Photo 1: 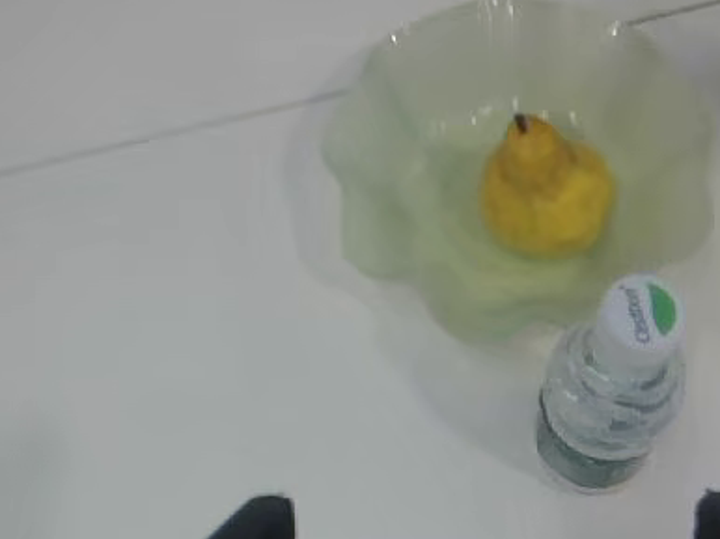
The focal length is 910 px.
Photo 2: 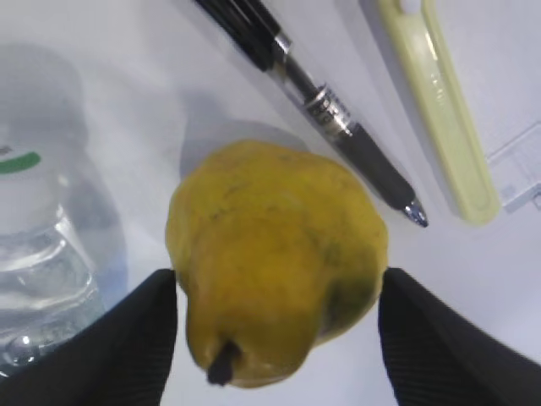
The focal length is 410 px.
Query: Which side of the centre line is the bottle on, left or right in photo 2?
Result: left
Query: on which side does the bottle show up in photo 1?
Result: right
